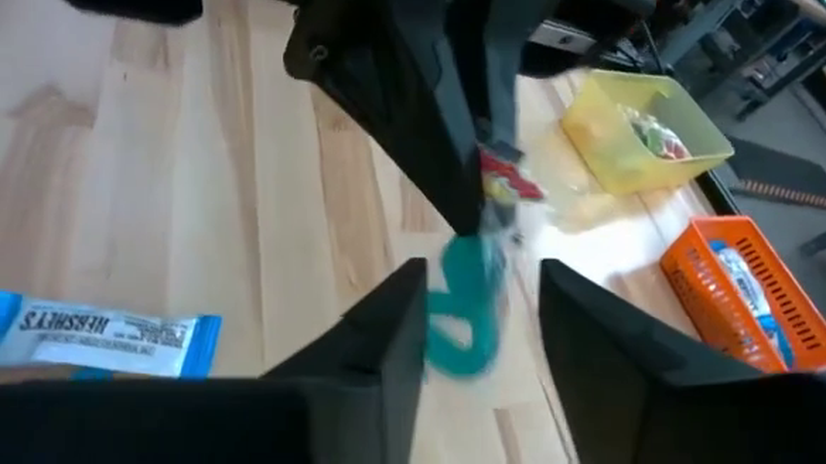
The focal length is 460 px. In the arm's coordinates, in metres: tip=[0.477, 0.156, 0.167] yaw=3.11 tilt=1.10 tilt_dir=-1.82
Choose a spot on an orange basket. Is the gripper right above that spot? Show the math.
Orange basket: pixel (714, 306)
Spot straight below the gripper: (333, 445)
Error right in the image ≈ 0.307 m
Error up in the image ≈ 0.135 m
Image right, in the arm's axes = (cos(yaw), sin(yaw)) = (cos(3.11), sin(3.11)) = (-1.000, 0.032)
Image up, in the arm's axes = (-sin(yaw), cos(yaw)) = (-0.032, -1.000)
Move = error right · image right + error up · image up = 0.307 · (-1.000, 0.032) + 0.135 · (-0.032, -1.000) = (-0.311, -0.125) m
Target = tip + move = (0.477, 0.156) + (-0.311, -0.125) = (0.166, 0.031) m
Length of the move = √((-0.311)² + (-0.125)²) = 0.335 m
Lined up (within 0.02 m)? 0.335 ≥ 0.02, so no
